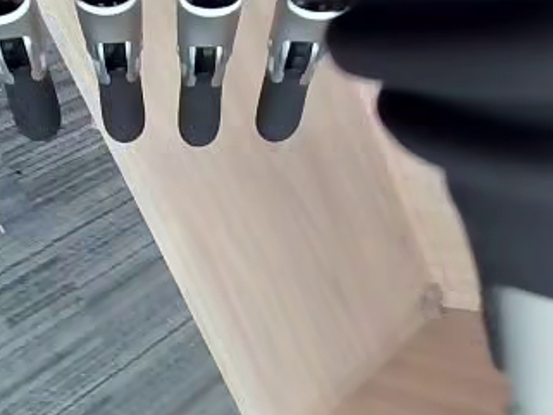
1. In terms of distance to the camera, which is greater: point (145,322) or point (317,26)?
point (145,322)
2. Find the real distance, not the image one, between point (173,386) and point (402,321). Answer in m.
0.35
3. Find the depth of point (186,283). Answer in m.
0.65
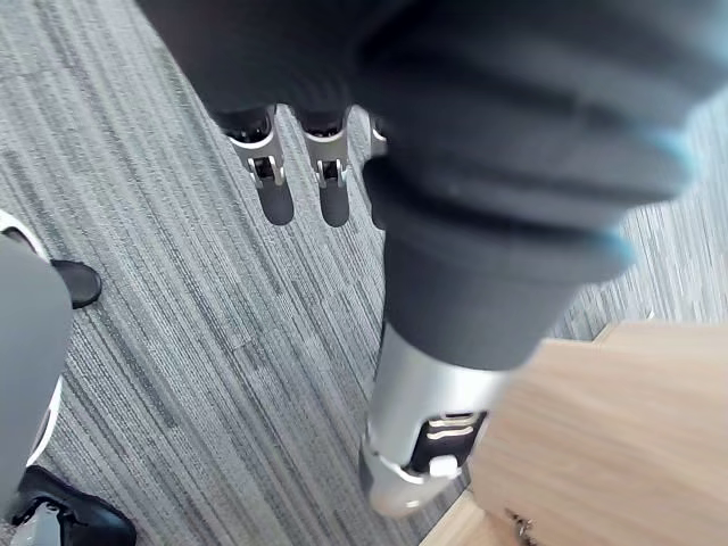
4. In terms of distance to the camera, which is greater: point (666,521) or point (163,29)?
point (666,521)
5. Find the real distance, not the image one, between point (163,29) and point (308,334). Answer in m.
0.62
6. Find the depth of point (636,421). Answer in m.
0.47
